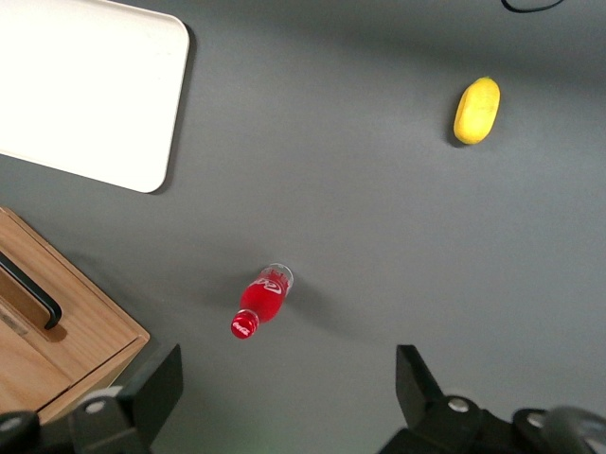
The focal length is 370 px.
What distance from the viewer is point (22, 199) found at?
623 millimetres

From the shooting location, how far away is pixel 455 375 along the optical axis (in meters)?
0.598

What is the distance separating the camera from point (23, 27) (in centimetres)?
57.0

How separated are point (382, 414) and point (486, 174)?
1.418 ft

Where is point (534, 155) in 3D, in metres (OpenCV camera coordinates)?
(0.334, -0.106, 0.533)

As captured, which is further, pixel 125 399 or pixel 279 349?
pixel 279 349

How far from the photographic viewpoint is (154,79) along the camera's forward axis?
564 millimetres

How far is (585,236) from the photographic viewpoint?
54.4 cm

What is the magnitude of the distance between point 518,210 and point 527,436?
535mm

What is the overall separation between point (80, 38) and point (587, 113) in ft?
2.520

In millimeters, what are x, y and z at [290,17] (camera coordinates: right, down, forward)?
(-25, -310, 533)

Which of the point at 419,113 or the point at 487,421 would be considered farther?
the point at 419,113

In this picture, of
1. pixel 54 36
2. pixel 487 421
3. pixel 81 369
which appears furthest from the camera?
pixel 54 36

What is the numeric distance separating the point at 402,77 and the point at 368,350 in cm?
43.4

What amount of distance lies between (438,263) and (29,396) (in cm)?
56.6

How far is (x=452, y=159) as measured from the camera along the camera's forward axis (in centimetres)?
54.4

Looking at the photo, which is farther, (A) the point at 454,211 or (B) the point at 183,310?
(B) the point at 183,310

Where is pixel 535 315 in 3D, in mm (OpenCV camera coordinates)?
(359, 139, 570)

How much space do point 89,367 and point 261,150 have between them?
15.62 inches

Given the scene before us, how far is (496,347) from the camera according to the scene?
22.99 inches

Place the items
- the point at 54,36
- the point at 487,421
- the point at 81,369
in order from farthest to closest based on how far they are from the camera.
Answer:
the point at 54,36 > the point at 81,369 > the point at 487,421

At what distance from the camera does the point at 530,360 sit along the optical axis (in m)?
0.582

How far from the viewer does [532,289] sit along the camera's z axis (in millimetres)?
564
